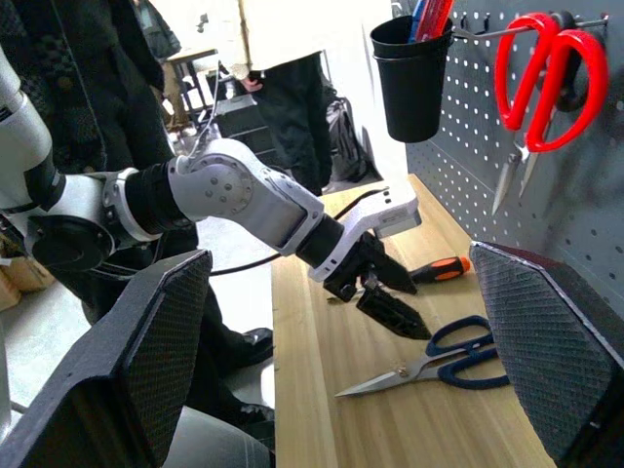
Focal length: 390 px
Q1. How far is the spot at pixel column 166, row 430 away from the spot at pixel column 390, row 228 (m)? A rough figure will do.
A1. 0.30 metres

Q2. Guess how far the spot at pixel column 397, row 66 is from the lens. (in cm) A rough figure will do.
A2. 38 centimetres

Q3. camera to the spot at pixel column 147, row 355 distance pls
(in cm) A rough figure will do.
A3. 6 centimetres

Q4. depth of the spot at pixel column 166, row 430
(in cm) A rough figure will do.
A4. 7 centimetres

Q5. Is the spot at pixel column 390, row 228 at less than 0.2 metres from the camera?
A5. No

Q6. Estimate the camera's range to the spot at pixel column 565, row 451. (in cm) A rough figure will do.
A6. 7 centimetres

